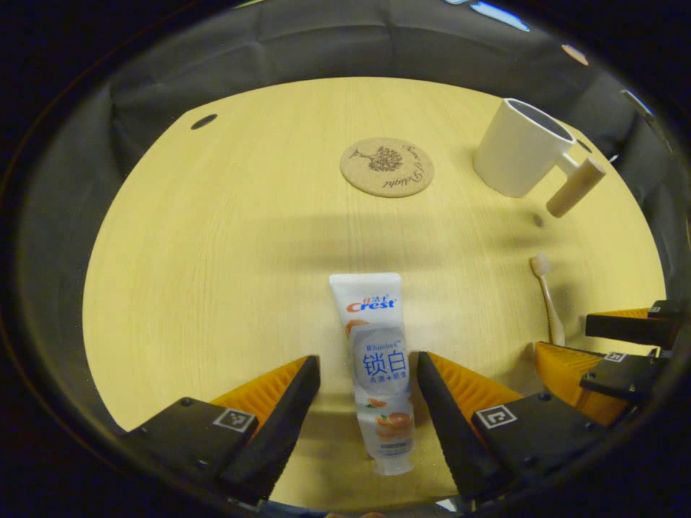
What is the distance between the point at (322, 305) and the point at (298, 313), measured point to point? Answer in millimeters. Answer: About 18mm.
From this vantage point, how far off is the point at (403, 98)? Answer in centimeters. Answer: It's 25.5cm away.
